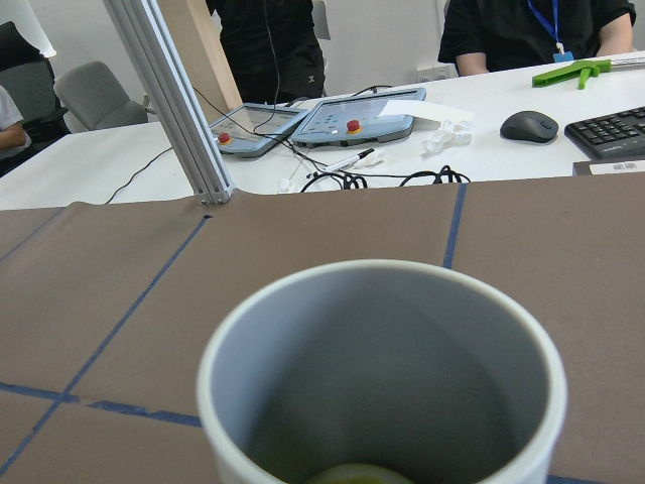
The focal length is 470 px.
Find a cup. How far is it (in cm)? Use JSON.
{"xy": [377, 387], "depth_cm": 18.5}
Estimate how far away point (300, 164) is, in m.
1.052
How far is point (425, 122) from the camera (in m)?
1.050
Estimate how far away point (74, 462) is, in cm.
44.6
